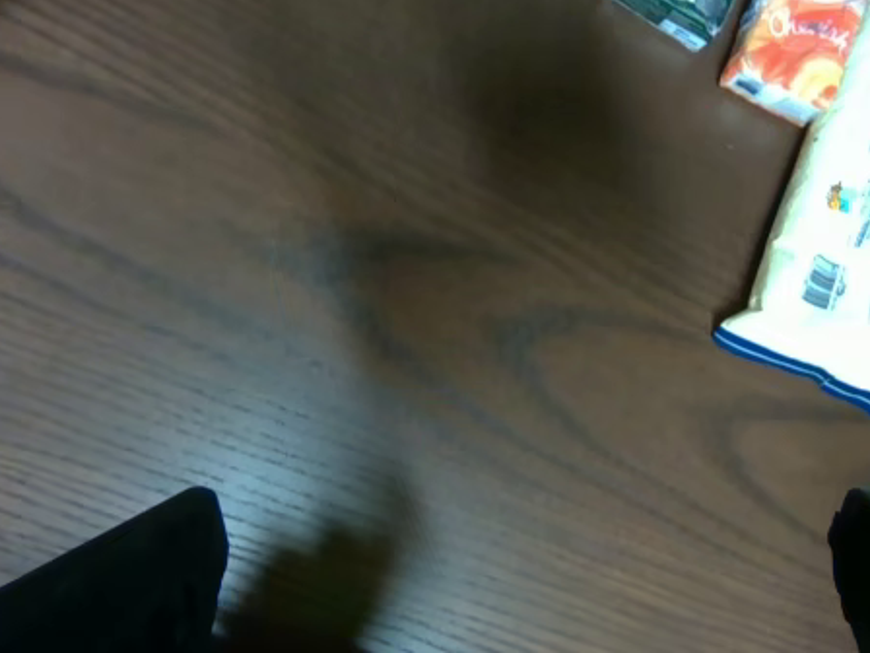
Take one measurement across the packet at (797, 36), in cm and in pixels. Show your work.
Real span ~ 5.3 cm
Edges: (746, 12), (846, 60)
Span in pixels = sqrt((846 - 746)**2 + (60 - 12)**2) = 111 px
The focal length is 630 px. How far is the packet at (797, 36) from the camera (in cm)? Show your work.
Depth = focal length * real span / span in pixels = 630 * 5.3 / 111 = 30.1 cm
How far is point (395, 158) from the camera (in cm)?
27.9
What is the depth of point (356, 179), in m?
0.275
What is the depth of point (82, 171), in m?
0.248
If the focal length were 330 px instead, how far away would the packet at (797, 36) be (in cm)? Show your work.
Depth = focal length * real span / span in pixels = 330 * 5.3 / 111 = 15.8 cm
